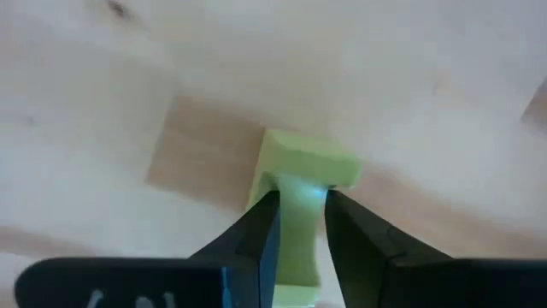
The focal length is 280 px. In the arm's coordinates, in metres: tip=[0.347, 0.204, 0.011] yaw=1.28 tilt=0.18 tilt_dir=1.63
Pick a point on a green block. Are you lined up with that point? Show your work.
Green block: pixel (301, 183)
Going straight down, the gripper lands at: (296, 188)
Gap right in the image ≈ 0.003 m
Gap up in the image ≈ 0.002 m
Image right, in the arm's axes = (cos(yaw), sin(yaw)) = (cos(1.28), sin(1.28)) = (0.287, 0.958)
Image up, in the arm's axes = (-sin(yaw), cos(yaw)) = (-0.958, 0.287)
Move = gap right × image right + gap up × image up = 0.003 × (0.287, 0.958) + 0.002 × (-0.958, 0.287) = (-0.001, 0.003) m
Target = tip + move = (0.347, 0.204) + (-0.001, 0.003) = (0.346, 0.207) m
Length of the move = √((-0.001)² + 0.003²) = 0.003 m
Lined up (within 0.02 m)? 0.003 < 0.02, so yes
